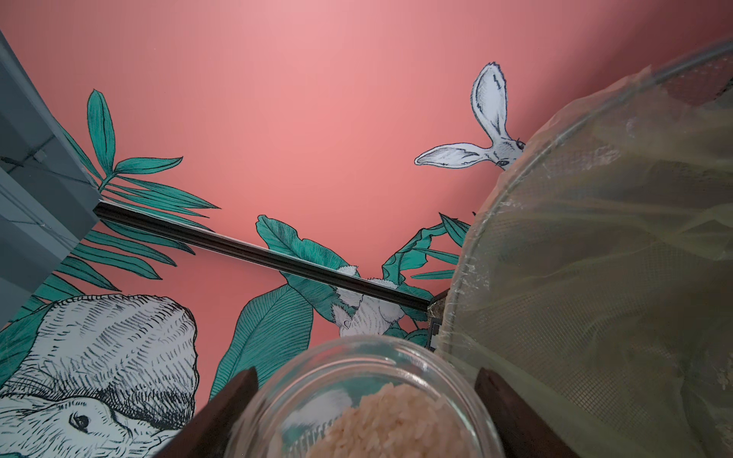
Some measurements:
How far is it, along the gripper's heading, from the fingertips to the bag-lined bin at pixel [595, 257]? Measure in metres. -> 0.117m.
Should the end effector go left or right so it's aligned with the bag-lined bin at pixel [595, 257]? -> Right.
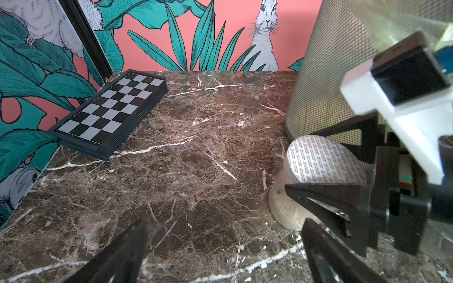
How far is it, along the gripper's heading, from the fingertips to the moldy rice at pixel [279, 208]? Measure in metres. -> 0.100m.
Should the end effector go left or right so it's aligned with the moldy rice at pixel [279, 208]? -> Right.
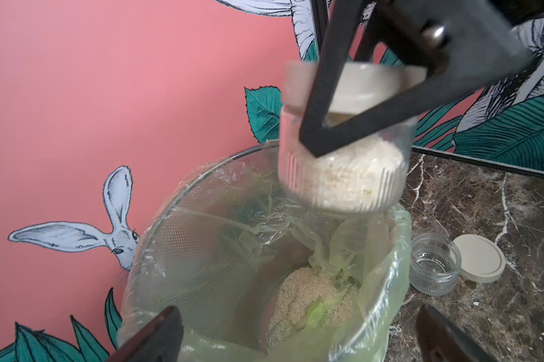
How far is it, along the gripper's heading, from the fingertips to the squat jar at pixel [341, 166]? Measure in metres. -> 0.049m.
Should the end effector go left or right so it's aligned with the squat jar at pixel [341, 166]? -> Right.
